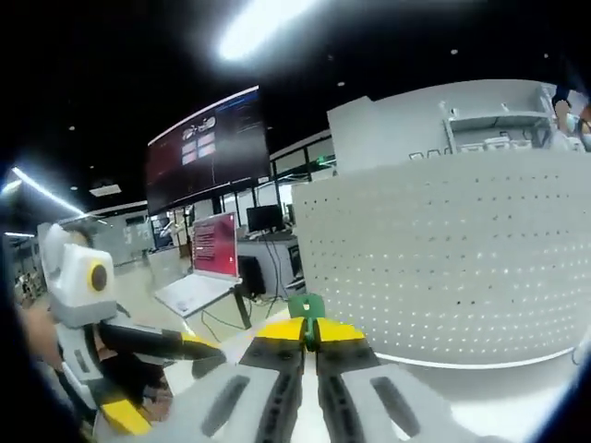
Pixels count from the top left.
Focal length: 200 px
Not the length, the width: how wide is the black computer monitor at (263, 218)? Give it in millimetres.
356
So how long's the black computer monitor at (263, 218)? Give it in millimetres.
547
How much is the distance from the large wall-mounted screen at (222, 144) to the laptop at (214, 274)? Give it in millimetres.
485
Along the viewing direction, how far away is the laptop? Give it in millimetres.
689
